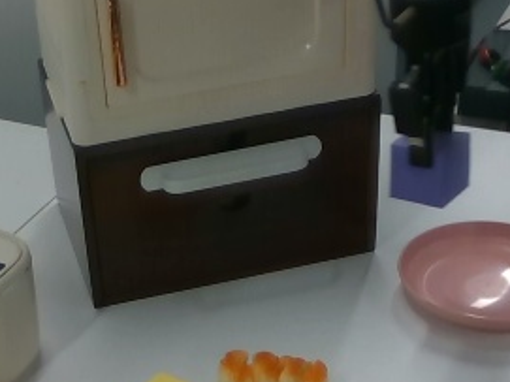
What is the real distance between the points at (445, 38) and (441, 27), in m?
0.01
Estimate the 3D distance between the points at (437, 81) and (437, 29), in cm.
5.8
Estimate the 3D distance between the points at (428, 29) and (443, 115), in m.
0.13
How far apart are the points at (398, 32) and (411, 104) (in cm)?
6.9
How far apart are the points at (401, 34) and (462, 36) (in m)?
0.06
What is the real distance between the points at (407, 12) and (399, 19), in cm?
1.3
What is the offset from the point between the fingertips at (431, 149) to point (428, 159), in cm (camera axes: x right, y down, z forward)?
-1.1, 1.1, -2.9
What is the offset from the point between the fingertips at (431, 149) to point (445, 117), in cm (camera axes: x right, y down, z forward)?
1.4, -3.3, 0.3
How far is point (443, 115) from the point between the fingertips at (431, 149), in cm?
3.7
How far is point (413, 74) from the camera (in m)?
1.07
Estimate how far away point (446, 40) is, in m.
1.06
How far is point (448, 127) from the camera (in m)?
1.16
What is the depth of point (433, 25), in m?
1.05
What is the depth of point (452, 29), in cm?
105.5
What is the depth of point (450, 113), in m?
1.15
